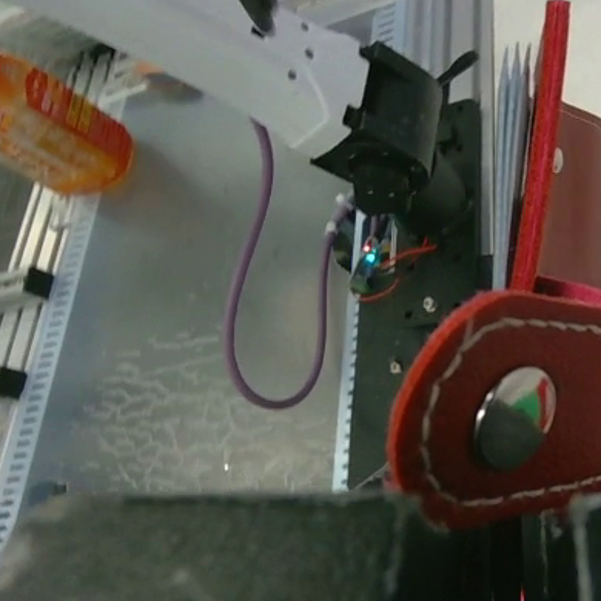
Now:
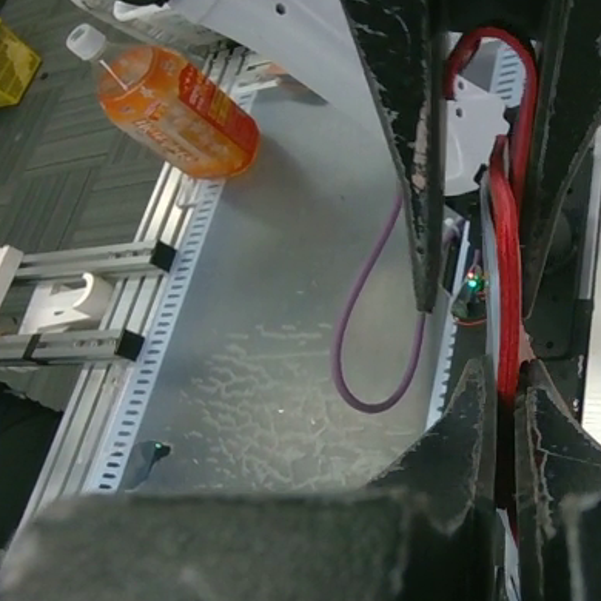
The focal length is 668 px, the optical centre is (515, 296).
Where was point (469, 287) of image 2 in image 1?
[367, 261]
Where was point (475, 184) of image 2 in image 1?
[346, 128]
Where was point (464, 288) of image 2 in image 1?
[362, 263]
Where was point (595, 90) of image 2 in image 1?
moved
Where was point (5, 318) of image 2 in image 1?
out of view
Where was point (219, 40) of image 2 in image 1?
[81, 50]
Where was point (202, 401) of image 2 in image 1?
[96, 429]
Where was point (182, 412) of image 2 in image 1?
[76, 444]
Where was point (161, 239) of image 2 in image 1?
[35, 266]
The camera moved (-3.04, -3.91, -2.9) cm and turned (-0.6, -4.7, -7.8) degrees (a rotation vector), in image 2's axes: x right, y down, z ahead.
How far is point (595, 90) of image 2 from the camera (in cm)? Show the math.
Match in image 1: it moved, so can't triangulate
Depth ~ 13.7 cm
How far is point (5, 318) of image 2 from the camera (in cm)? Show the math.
Match in image 1: out of view, so can't triangulate
Depth ~ 83.6 cm
